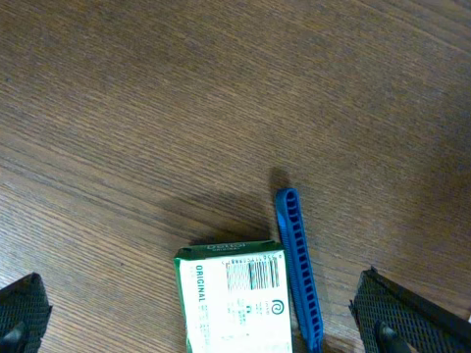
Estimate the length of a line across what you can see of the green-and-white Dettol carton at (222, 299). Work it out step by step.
Actual span ≈ 5.2 cm
Edge pixels: (182, 302), (288, 296)
Apparent span = √((288 − 182)² + (302 − 296)²) = 106 px
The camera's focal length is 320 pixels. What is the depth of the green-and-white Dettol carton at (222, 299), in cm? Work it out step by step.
Depth = focal length × actual span ÷ apparent span = 320 × 5.2 ÷ 106 = 15.7 cm
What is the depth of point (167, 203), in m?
0.18
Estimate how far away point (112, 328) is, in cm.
18.4
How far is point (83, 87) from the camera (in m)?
0.18
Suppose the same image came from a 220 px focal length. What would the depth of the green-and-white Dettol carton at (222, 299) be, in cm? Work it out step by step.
Depth = focal length × actual span ÷ apparent span = 220 × 5.2 ÷ 106 = 10.8 cm
